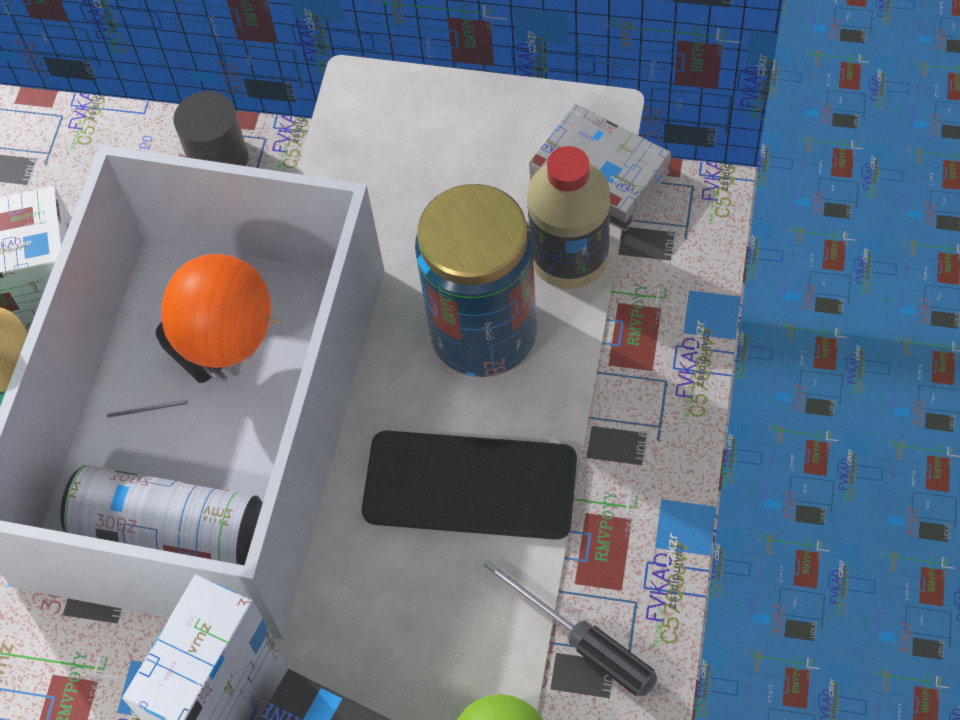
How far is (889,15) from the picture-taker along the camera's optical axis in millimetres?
2434

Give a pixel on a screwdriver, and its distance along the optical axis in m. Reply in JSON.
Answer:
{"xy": [595, 645], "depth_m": 1.119}

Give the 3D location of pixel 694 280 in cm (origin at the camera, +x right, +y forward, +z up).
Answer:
(16.3, 127.1, 6.0)

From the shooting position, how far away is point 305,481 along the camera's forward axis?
1143 millimetres

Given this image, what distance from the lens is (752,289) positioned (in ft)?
7.33

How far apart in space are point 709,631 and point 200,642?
44.74 inches

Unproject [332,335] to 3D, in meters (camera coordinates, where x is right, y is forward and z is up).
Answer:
(-0.102, 1.153, 0.017)

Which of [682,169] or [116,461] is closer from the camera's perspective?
[116,461]

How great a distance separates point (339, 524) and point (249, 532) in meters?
0.07

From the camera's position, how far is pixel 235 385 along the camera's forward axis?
1.25 metres

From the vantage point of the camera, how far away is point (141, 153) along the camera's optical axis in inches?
47.42

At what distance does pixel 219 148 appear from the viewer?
1.30 metres

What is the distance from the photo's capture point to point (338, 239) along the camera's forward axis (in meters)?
1.24

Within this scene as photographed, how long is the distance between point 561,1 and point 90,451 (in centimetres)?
71.7

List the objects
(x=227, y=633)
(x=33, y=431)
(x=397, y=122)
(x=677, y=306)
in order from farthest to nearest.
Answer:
(x=397, y=122)
(x=677, y=306)
(x=33, y=431)
(x=227, y=633)

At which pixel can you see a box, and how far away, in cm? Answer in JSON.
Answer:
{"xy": [614, 156], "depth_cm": 129.1}

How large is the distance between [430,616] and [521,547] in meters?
0.08

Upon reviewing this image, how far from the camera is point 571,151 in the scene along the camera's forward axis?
1.18 m

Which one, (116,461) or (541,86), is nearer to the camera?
(116,461)
